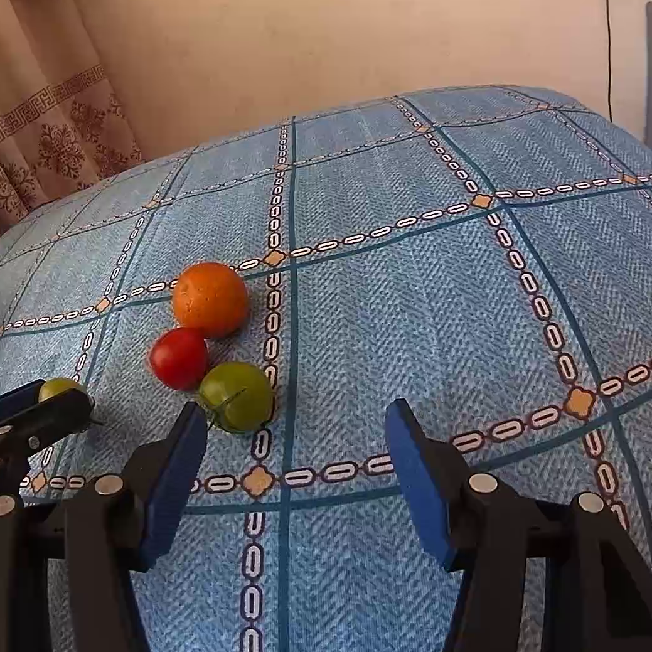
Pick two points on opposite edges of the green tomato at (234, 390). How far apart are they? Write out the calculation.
Actual span ≈ 2.9 cm
Edge pixels: (217, 365), (259, 426)
Span in the image = √((259 − 217)² + (426 − 365)²) = 74 px
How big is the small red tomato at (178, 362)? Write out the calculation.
Actual span ≈ 2.8 cm
Edge pixels: (178, 327), (178, 389)
Span in the image = 389 − 327 = 62 px
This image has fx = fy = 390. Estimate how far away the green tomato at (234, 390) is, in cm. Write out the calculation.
Distance = focal length × actual span / span in the image = 390 × 2.9 / 74 = 15.3 cm
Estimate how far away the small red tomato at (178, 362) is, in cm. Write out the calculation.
Distance = focal length × actual span / span in the image = 390 × 2.8 / 62 = 17.6 cm
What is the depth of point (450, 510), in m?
0.069
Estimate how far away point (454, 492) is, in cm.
7.3
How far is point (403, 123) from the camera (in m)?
0.315
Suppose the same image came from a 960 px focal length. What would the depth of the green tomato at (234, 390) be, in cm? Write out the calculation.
Distance = focal length × actual span / span in the image = 960 × 2.9 / 74 = 37.6 cm
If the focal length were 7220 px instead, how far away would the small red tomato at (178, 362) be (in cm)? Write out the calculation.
Distance = focal length × actual span / span in the image = 7220 × 2.8 / 62 = 326.1 cm
